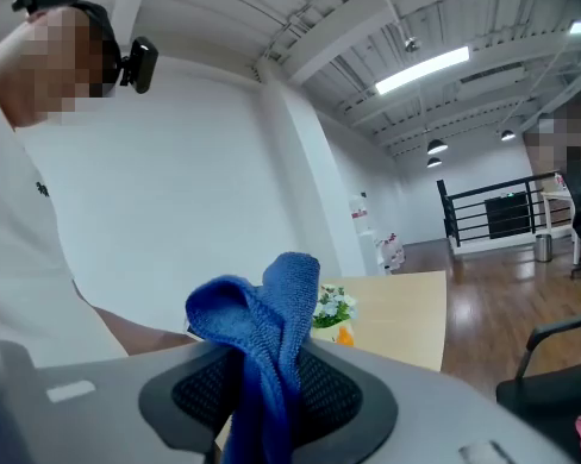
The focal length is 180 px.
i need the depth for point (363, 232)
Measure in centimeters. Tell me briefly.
The distance from the camera to point (363, 232) is 209.9 cm.
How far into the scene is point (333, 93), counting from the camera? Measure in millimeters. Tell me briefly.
Looking through the camera, point (333, 93) is about 2475 mm away.
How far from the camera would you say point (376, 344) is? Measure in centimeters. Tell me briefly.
From the viewpoint of this photo, point (376, 344) is 44.7 cm away.
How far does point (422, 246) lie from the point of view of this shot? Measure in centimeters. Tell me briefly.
Point (422, 246) is at a depth of 387.1 cm.
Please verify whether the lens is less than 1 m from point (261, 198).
No.
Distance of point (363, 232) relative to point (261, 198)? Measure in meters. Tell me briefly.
Taking depth into account, point (261, 198) and point (363, 232) are 1.352 m apart.
